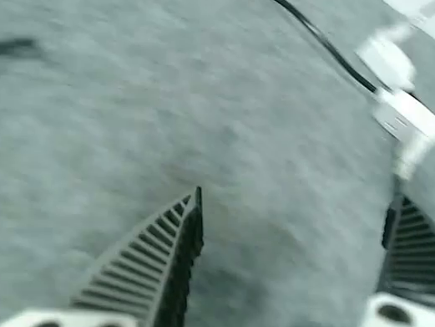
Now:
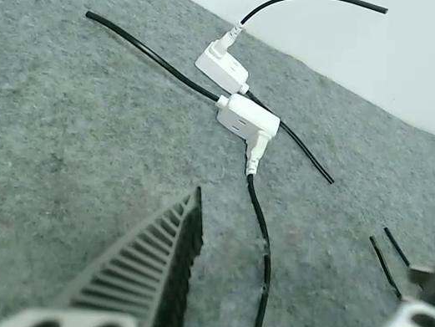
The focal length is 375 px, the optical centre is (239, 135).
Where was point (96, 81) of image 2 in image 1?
[268, 61]
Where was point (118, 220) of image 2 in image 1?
[273, 199]
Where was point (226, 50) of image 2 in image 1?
[392, 41]
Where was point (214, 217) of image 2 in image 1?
[359, 215]
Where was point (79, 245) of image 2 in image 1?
[240, 214]
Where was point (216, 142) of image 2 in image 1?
[368, 137]
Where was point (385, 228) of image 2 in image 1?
out of view
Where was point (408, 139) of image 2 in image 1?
out of view
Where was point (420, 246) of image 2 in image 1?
out of view
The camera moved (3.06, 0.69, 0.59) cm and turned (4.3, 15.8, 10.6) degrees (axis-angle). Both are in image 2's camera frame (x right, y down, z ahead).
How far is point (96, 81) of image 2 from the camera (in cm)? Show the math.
Match in image 1: (268, 61)
Lens distortion: small
Corrected for the turn = (268, 61) rotated by (-4.3, -15.8, -10.6) degrees = (153, 94)
Shift in x = 153 − 96 = 57 px
Pixels from centre = 153 − 239 = -86 px
Depth = (focal length × move right − pixels from centre × move ahead) / shift = (375 × 3.06 − (-86) × 0.59) / 57 = (1147.5 − (-50.74)) / 57 = 1198.24 / 57 = 21.0 cm
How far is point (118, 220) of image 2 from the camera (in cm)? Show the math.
Match in image 1: (273, 199)
Lens distortion: small
Corrected for the turn = (273, 199) rotated by (-4.3, -15.8, -10.6) degrees = (183, 231)
Shift in x = 183 − 118 = 65 px
Pixels from centre = 183 − 239 = -56 px
Depth = (focal length × move right − pixels from centre × move ahead) / shift = (375 × 3.06 − (-56) × 0.59) / 65 = (1147.5 − (-33.04)) / 65 = 1180.54 / 65 = 18.2 cm
